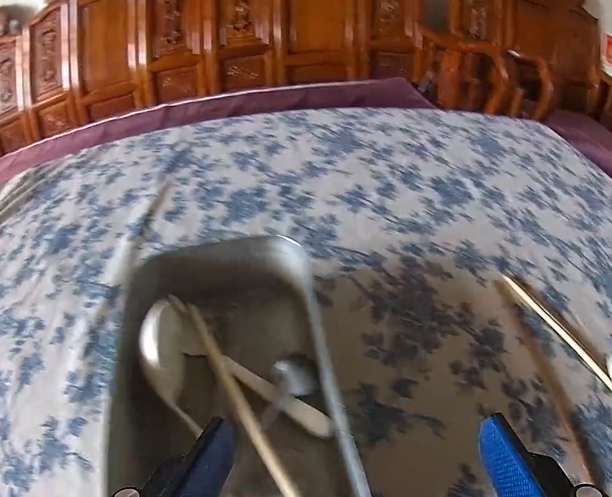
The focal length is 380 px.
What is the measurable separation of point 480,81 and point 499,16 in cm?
61.0

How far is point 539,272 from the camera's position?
308mm

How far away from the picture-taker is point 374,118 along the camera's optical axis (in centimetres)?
59.3

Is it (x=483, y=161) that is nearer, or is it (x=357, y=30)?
(x=483, y=161)

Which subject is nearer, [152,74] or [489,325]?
[489,325]

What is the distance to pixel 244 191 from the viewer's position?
1.379ft

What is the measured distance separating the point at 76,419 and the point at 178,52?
3.913 feet

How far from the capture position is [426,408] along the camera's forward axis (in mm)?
213

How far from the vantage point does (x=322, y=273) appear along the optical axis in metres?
0.314

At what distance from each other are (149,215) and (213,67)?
36.50 inches

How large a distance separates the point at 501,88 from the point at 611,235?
46.7 cm

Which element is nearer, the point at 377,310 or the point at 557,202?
the point at 377,310

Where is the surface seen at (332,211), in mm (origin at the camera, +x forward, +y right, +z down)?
(383, 26, -38)

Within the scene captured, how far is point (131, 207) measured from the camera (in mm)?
418

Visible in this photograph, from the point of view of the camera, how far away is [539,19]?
3.495 ft

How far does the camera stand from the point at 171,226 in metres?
0.378

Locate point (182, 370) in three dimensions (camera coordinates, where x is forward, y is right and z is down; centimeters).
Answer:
(22.4, -8.1, 7.4)
